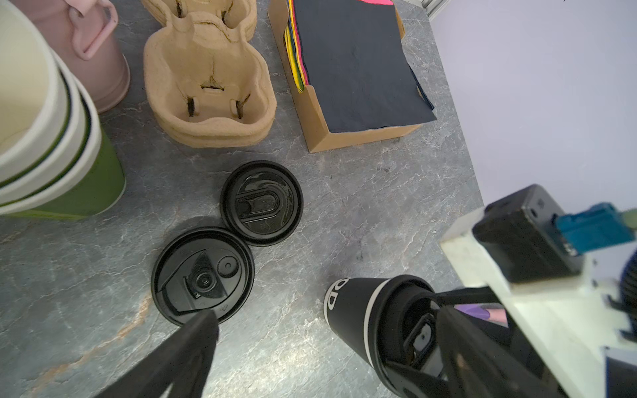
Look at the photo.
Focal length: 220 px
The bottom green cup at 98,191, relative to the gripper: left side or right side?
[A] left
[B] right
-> A
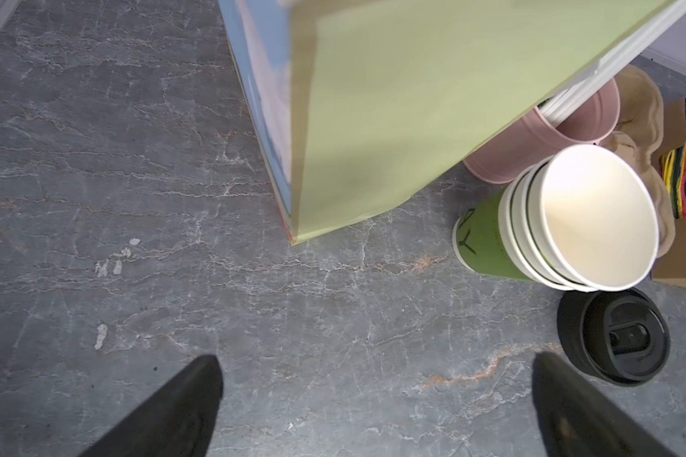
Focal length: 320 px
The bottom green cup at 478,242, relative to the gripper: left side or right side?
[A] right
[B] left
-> A
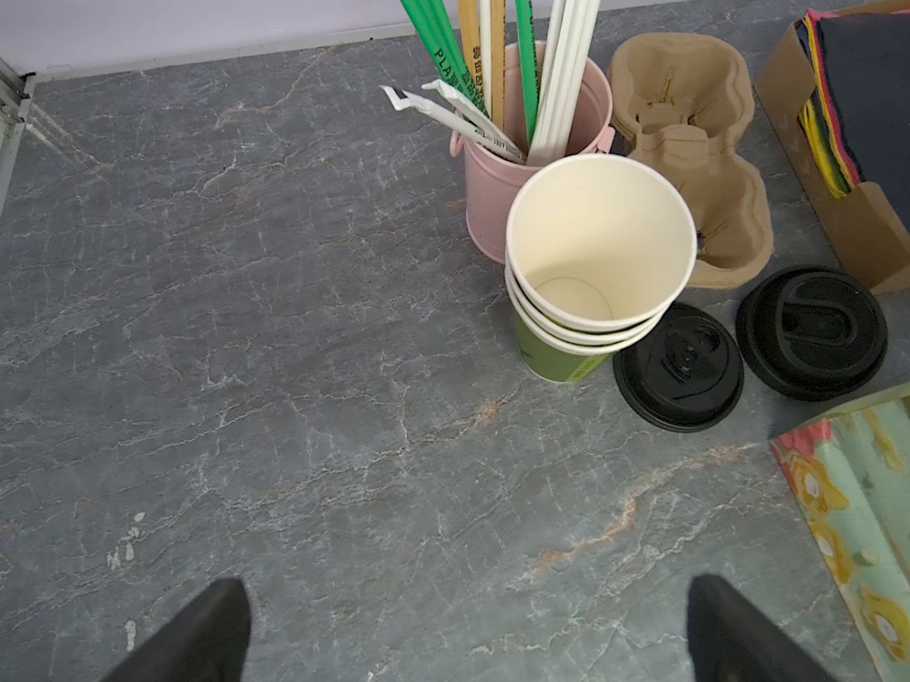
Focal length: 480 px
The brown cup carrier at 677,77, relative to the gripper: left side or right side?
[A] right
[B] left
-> A
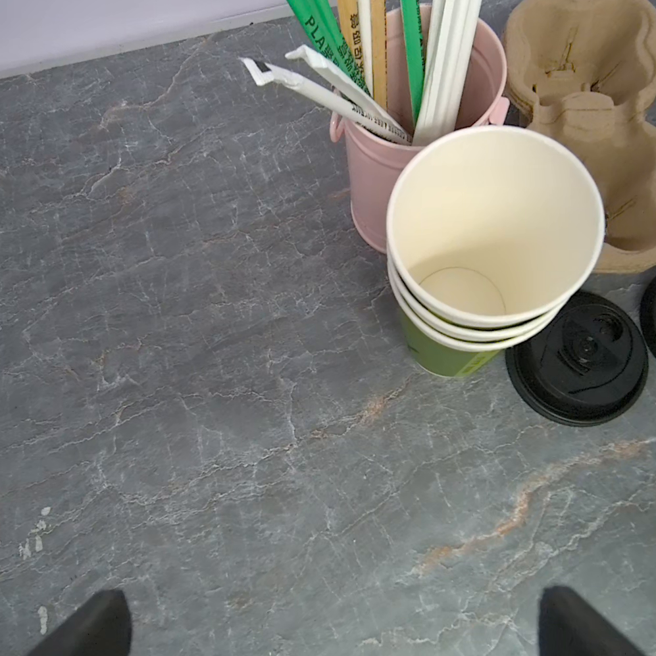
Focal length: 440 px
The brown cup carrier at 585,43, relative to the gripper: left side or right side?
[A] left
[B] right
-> B
